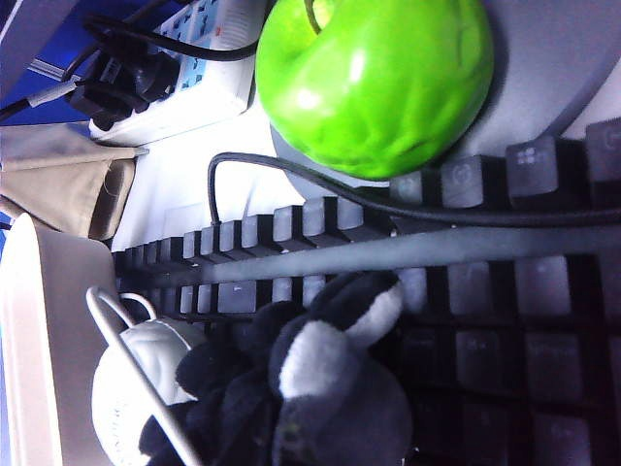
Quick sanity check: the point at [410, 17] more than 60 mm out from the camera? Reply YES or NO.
YES
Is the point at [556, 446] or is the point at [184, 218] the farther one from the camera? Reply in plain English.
The point at [184, 218] is the farther one.
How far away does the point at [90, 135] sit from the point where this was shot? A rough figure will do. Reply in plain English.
It's 474 mm away.
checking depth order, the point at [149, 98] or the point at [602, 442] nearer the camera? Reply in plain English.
I'd say the point at [602, 442].
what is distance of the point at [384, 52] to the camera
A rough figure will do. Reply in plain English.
Close to 121 mm.
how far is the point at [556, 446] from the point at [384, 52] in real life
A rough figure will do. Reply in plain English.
Roughly 108 mm.
